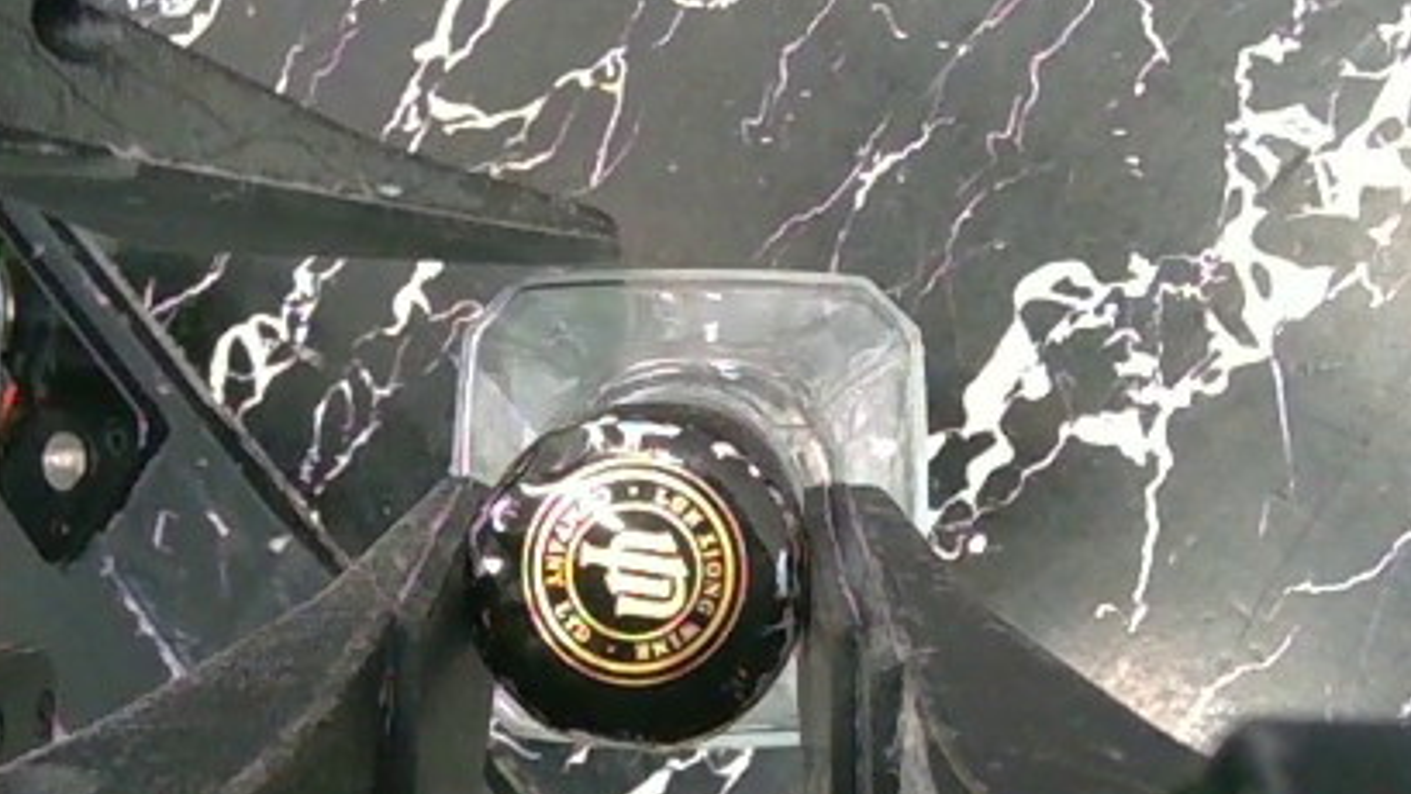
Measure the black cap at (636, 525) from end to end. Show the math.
Actual size ≈ 2.8 cm
Opposite edges: (636, 409), (636, 740)
Apparent size = 740 − 409 = 331 px
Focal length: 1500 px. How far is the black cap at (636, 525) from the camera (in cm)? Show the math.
Distance = focal length × actual size / apparent size = 1500 × 2.8 / 331 = 12.7 cm
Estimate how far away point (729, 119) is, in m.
0.420
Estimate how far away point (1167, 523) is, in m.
0.359
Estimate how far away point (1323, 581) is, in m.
0.342
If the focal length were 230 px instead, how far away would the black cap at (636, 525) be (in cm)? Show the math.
Distance = focal length × actual size / apparent size = 230 × 2.8 / 331 = 1.9 cm
